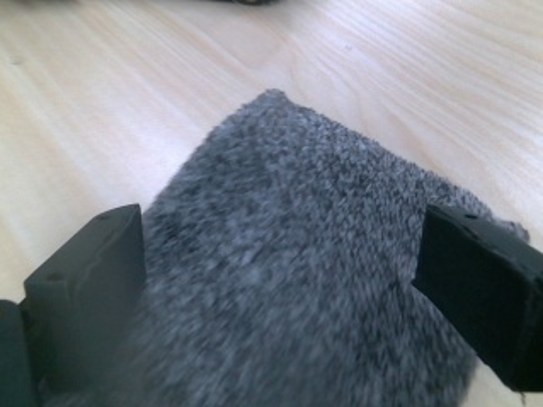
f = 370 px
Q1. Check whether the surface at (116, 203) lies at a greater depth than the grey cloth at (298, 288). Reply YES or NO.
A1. YES

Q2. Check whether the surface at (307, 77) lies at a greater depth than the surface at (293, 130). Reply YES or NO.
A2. YES

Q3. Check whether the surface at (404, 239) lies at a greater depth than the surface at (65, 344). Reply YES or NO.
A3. YES

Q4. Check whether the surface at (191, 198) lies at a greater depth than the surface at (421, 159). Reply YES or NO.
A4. NO

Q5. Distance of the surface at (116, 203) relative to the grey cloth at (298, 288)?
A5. approximately 7.7 centimetres

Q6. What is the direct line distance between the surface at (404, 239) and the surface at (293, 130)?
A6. approximately 4.9 centimetres

